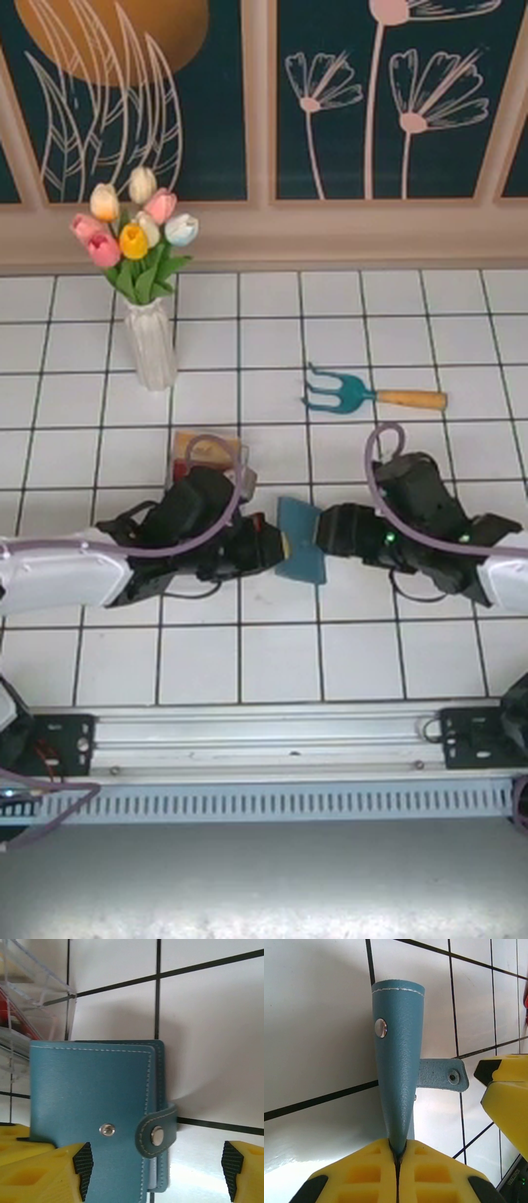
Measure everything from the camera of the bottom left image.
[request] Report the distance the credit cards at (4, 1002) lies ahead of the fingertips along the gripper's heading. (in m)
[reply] 0.105 m.
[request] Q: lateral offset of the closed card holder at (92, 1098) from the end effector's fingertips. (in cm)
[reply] 3.7 cm to the left.
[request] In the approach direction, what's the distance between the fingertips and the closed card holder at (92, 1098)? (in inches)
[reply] 1.5 in.
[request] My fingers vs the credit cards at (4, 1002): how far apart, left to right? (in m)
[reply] 0.117 m to the left.
